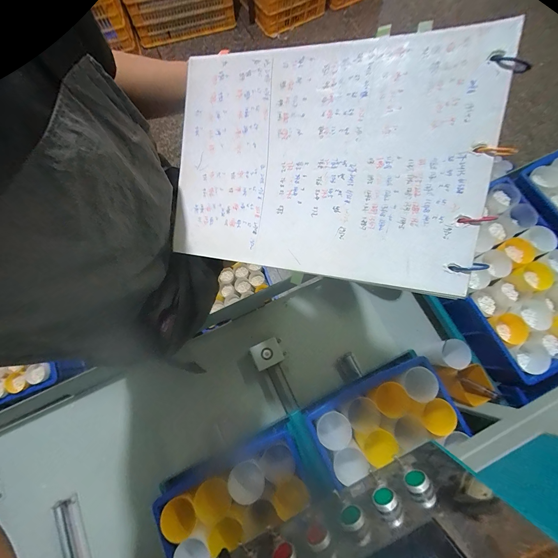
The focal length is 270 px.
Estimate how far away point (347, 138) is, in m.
0.25
